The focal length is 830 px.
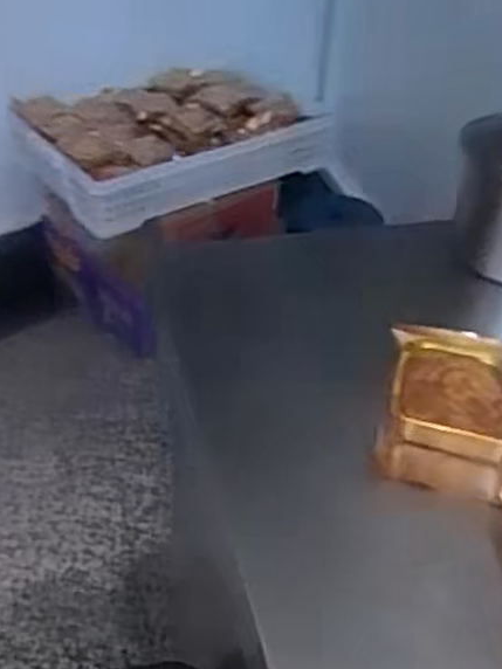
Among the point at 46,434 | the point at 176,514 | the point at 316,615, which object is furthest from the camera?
the point at 46,434

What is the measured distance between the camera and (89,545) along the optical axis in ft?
4.57

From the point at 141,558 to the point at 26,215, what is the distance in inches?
31.85

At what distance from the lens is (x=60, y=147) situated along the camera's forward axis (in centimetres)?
146.7

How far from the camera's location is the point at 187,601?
4.253 feet

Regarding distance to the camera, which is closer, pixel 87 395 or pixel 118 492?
pixel 118 492

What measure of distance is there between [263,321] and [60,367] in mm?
451

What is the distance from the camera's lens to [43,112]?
1603 mm

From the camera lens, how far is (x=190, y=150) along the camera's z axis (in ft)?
5.28

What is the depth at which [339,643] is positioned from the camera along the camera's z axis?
43.8 cm

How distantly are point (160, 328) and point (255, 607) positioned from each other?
4.354 feet

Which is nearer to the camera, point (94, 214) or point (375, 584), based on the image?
point (375, 584)

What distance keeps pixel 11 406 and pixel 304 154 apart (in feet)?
2.56

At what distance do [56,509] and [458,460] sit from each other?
1039 mm

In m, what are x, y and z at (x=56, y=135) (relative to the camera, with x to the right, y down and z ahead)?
(-0.358, -0.366, 1.535)

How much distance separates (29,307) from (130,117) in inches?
19.56

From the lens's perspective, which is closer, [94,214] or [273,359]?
[94,214]

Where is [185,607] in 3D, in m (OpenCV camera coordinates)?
(-0.103, 0.431, 1.288)

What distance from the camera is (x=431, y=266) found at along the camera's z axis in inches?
62.87

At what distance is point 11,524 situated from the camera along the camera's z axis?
1.41 m

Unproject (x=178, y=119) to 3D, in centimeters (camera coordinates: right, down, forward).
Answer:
(-14.6, -42.4, 167.3)

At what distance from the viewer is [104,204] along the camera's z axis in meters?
1.50

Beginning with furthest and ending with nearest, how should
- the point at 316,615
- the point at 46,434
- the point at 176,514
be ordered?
1. the point at 46,434
2. the point at 176,514
3. the point at 316,615
